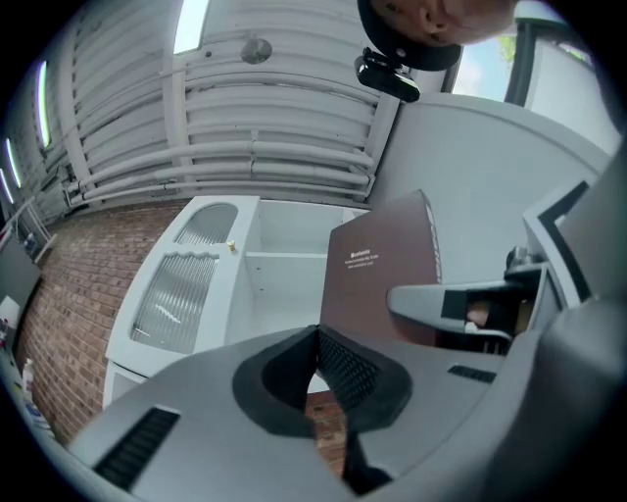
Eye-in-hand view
How far away from the viewer does the spot at (447, 276) sit?
A: 21.2 cm
B: 37.9 cm
C: 67.6 cm
D: 120.5 cm
Answer:
C
closer to camera: the spot at (305, 113) or the spot at (247, 222)?
A: the spot at (305, 113)
B: the spot at (247, 222)
Answer:
B
The spot at (347, 287) nearer to the lens than the spot at (357, 188)?
A: No
B: Yes
Answer:
B
Let me check the distance from the spot at (247, 222) to the spot at (336, 177).
A: 156.1 cm
B: 54.6 cm
C: 92.4 cm
Answer:
C
how far away is the spot at (336, 177) from the camera in this shot
A: 75.1 cm
B: 50.5 cm
C: 111.6 cm
Answer:
C
What distance is the spot at (206, 192) from the camera at?
A: 211.6 cm
B: 109.0 cm
Answer:
B
